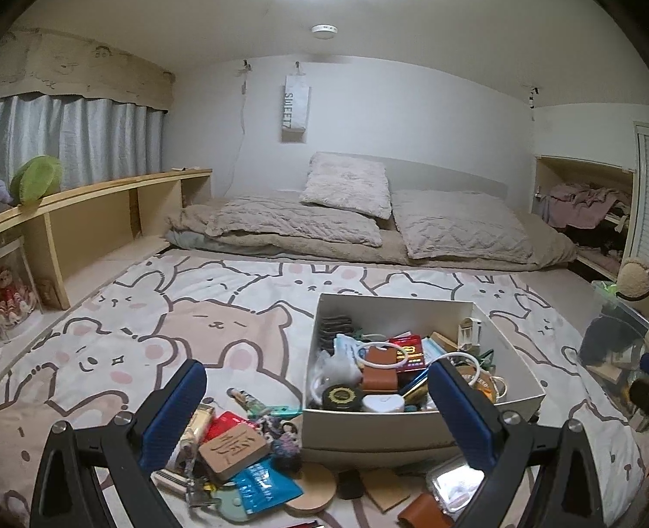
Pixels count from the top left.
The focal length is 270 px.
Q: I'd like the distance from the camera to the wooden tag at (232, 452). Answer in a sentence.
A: Along the camera's viewing axis, the wooden tag at (232, 452) is 236 mm out.
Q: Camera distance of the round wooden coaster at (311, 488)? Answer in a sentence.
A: The distance between the lens and the round wooden coaster at (311, 488) is 215 mm.
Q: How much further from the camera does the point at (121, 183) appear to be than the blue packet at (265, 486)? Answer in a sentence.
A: The extra depth of the point at (121, 183) over the blue packet at (265, 486) is 412 mm.
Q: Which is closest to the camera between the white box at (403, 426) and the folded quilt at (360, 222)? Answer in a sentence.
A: Comparing the white box at (403, 426) and the folded quilt at (360, 222), the smaller distance from the camera belongs to the white box.
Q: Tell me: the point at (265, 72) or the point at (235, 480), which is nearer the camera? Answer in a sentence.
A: Between the point at (265, 72) and the point at (235, 480), the one more in the foreground is the point at (235, 480).
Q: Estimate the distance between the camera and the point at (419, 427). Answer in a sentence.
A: The point at (419, 427) lies at roughly 226 mm from the camera.
